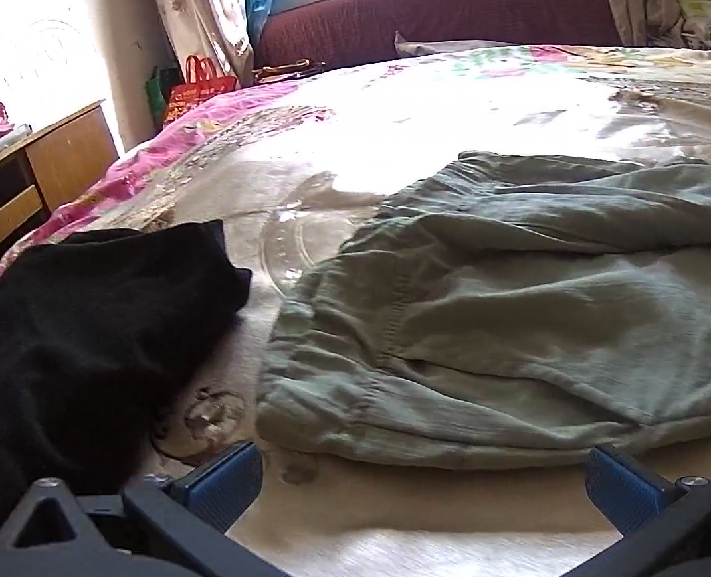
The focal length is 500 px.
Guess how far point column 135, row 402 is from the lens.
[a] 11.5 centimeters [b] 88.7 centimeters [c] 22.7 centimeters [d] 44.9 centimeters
c
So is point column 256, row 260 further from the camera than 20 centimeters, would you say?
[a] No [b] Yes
b
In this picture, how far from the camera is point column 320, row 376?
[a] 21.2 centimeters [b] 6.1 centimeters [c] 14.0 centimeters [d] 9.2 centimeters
a
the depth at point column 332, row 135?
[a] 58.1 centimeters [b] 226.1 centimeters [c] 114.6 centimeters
a
